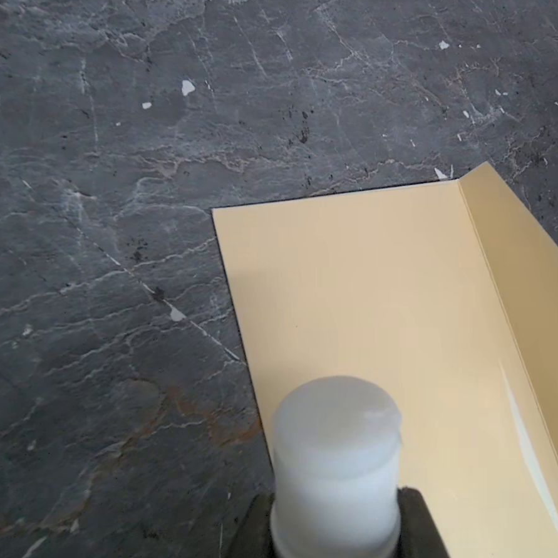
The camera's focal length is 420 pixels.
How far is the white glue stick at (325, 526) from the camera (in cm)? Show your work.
Actual size: about 2.3 cm
Opposite edges: (270, 526), (399, 528)
Size in the image = sqrt((399 - 270)^2 + (528 - 526)^2) = 129 px
Distance from the camera = focal length * actual size / size in the image = 420 * 2.3 / 129 = 7.5 cm
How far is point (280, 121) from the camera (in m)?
0.163
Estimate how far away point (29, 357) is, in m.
0.111
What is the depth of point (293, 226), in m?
0.153
